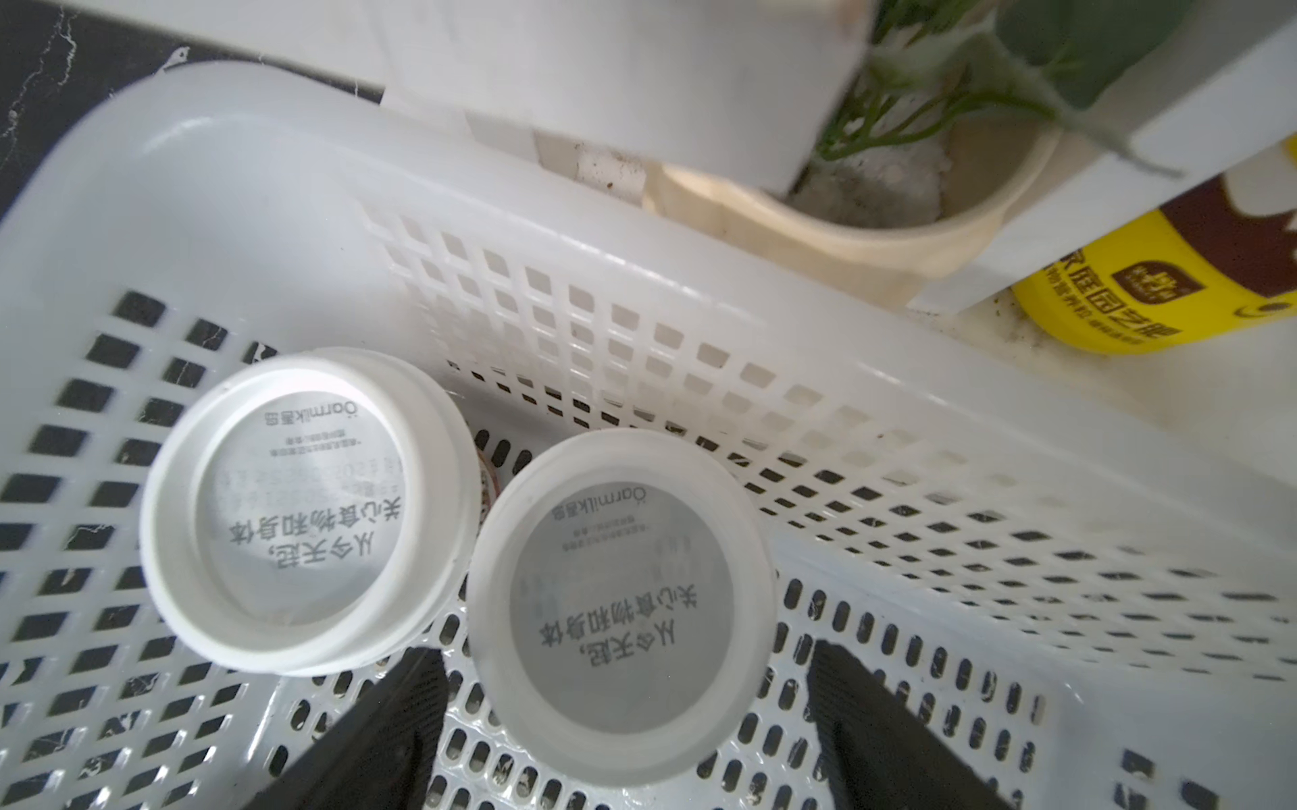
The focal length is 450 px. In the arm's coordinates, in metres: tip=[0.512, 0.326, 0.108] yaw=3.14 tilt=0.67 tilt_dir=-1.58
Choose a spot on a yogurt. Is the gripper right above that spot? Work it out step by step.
Yogurt: pixel (623, 561)
Where the gripper would land: (630, 660)
Error right in the image ≈ -0.002 m
Error up in the image ≈ 0.020 m
Image right, in the arm's axes = (cos(yaw), sin(yaw)) = (cos(3.14), sin(3.14)) = (-1.000, 0.002)
Image up, in the arm's axes = (-sin(yaw), cos(yaw)) = (-0.002, -1.000)
Move = error right · image right + error up · image up = -0.002 · (-1.000, 0.002) + 0.020 · (-0.002, -1.000) = (0.002, -0.020) m
Goal = tip + move = (0.512, 0.326) + (0.002, -0.020) = (0.514, 0.306) m
Distance to move = √(0.002² + (-0.020)²) = 0.02010 m
Lined up (within 0.02 m)? 0.02010 ≥ 0.02, so no
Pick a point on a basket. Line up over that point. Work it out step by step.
Basket: pixel (315, 160)
Where the gripper would land: (630, 660)
Error right in the image ≈ -0.068 m
Error up in the image ≈ 0.098 m
Image right, in the arm's axes = (cos(yaw), sin(yaw)) = (cos(3.14), sin(3.14)) = (-1.000, 0.002)
Image up, in the arm's axes = (-sin(yaw), cos(yaw)) = (-0.002, -1.000)
Move = error right · image right + error up · image up = -0.068 · (-1.000, 0.002) + 0.098 · (-0.002, -1.000) = (0.068, -0.098) m
Goal = tip + move = (0.512, 0.326) + (0.068, -0.098) = (0.580, 0.228) m
Distance to move = √(0.068² + (-0.098)²) = 0.119 m
Lined up to begin with (within 0.02 m)? 0.119 ≥ 0.02, so no
